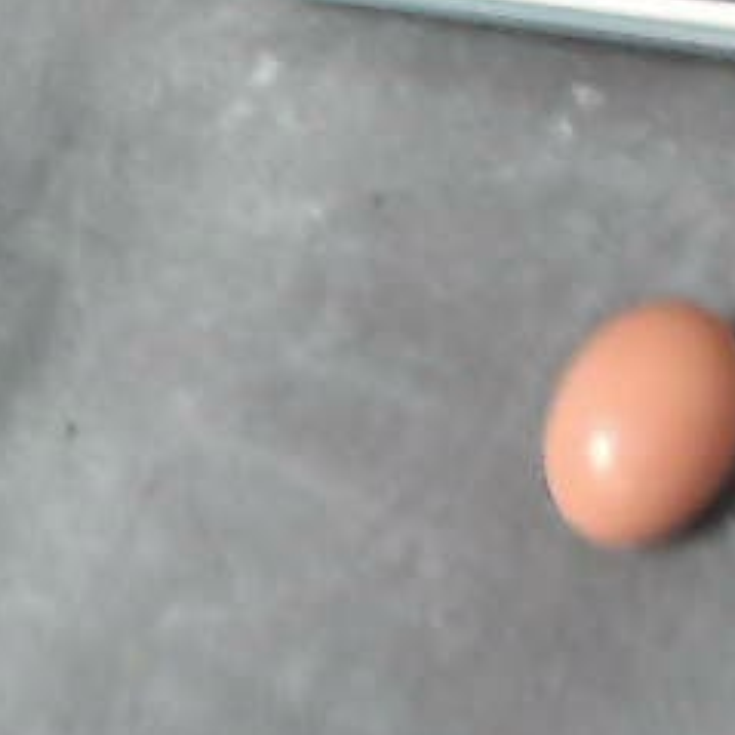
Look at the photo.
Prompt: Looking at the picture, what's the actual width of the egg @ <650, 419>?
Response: Approximately 4.5 cm

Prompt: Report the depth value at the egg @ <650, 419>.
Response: Approximately 30.5 cm

